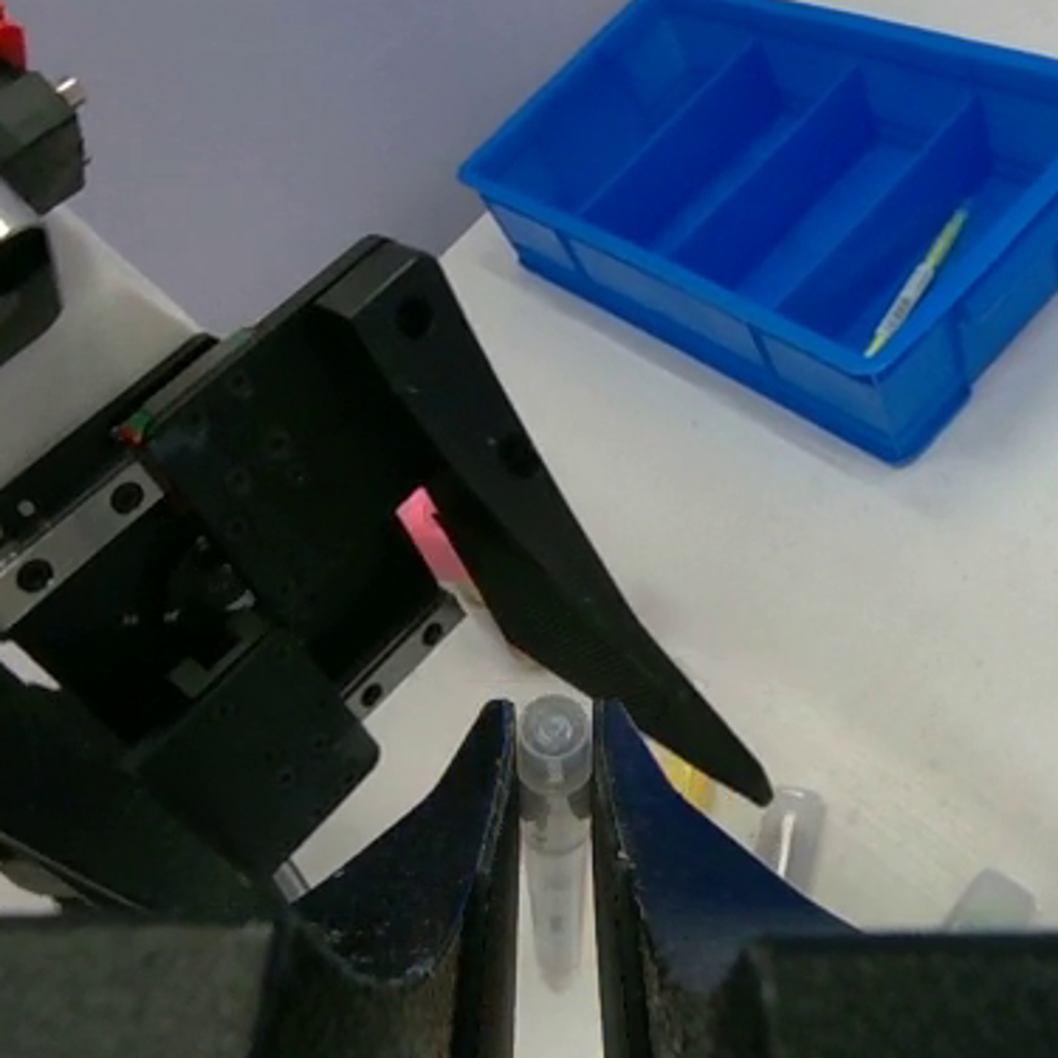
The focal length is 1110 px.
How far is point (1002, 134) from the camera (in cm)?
58.3
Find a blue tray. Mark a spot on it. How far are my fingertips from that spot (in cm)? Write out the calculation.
Where the fingertips would meet: pixel (559, 695), depth ≈ 14.9 cm
Blue tray: pixel (675, 176), depth ≈ 69.2 cm
Ahead = object depth - fingertip depth = 69.2 - 14.9 = 54.3 cm
Right of the fingertips ≈ 6.7 cm
Down from the fingertips ≈ -25.8 cm
Distance = √(ahead² + right² + down²) = √(54.3² + 6.7² + (-25.8)²) = 60.5 cm
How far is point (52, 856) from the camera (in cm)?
17.3
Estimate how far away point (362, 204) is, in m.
0.797
